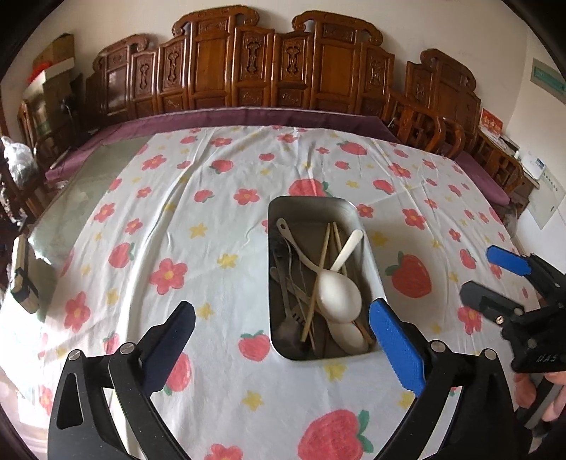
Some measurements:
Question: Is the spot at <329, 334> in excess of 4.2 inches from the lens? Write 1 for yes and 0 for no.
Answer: 1

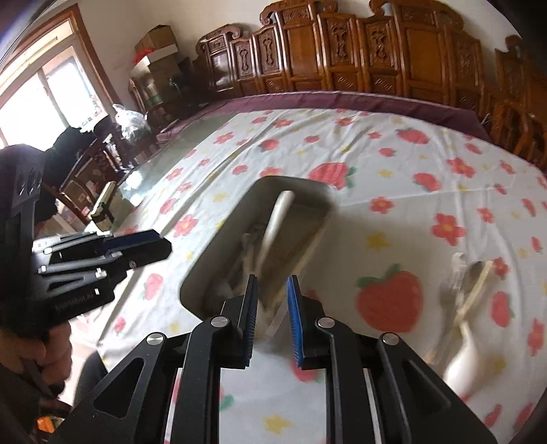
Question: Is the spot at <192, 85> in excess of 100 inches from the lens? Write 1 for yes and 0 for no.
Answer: 0

